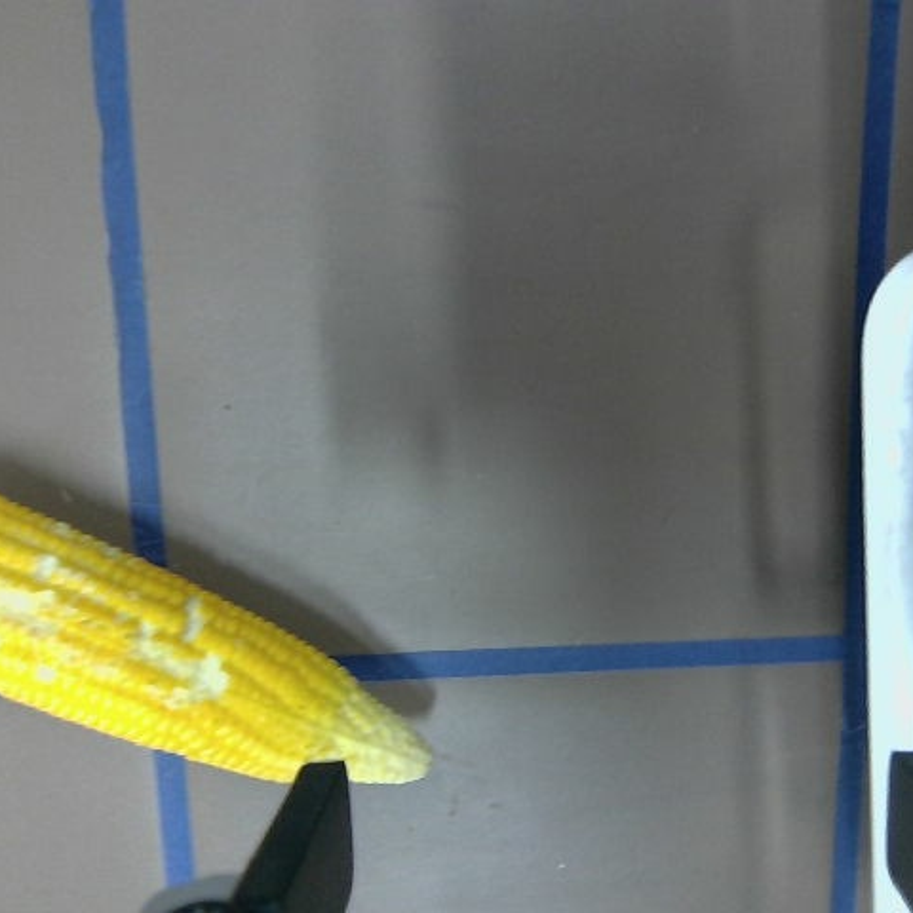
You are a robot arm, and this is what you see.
side shift to align with the corn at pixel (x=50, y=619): 152 mm to the left
gripper advance to level with the corn: 88 mm
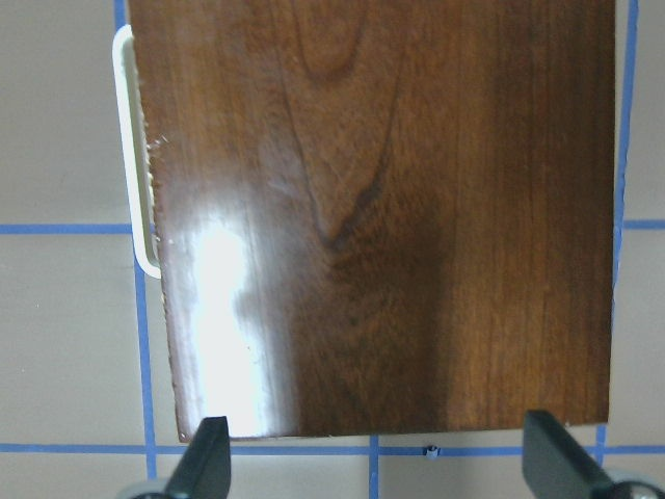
side shift to align with the handle: 160 mm to the left
gripper advance to level with the handle: 201 mm
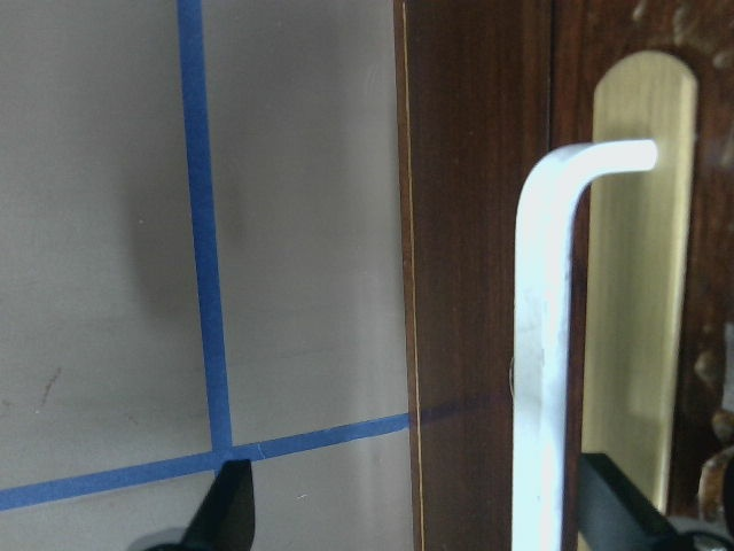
side shift to align with the handle: 32 mm to the right
